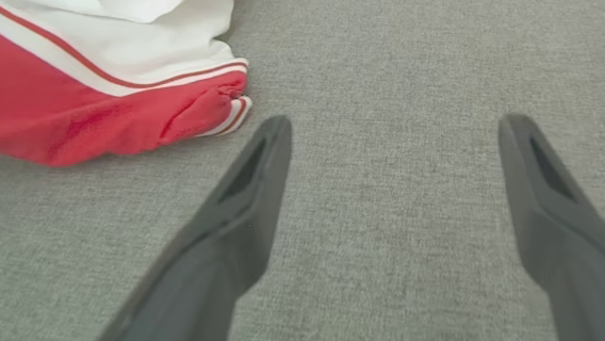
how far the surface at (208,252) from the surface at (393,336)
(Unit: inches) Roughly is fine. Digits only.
5
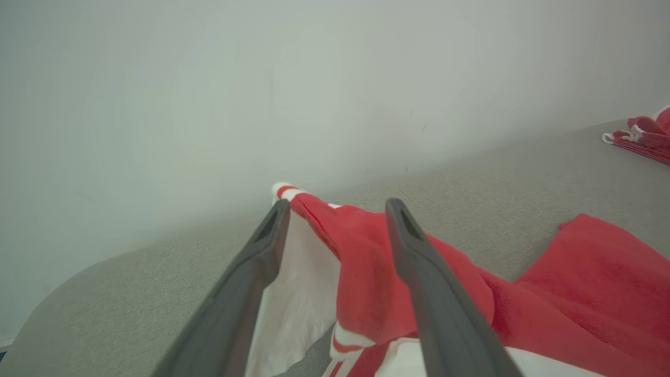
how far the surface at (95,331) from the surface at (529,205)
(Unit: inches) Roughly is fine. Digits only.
21
